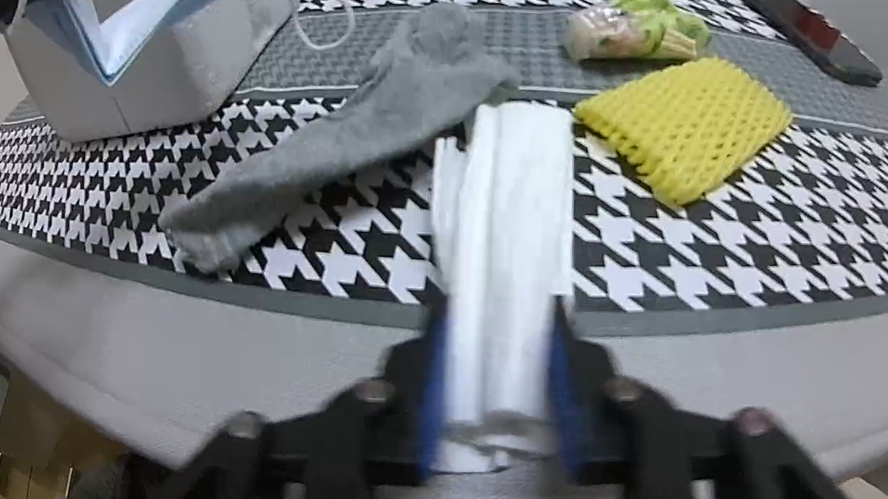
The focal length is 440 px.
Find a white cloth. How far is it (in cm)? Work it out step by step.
Pixel: (501, 199)
Endpoints: (445, 286), (570, 288)
Apparent size = √((570 - 445)² + (288 - 286)²) = 125 px
Real size ≈ 3.6 cm
Depth = focal length · real size / apparent size = 440 · 3.6 / 125 = 12.7 cm
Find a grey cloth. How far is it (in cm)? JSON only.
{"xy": [426, 80], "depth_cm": 18.6}
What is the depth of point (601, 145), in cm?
19.2
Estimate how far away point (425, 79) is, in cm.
18.7
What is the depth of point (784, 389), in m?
0.111
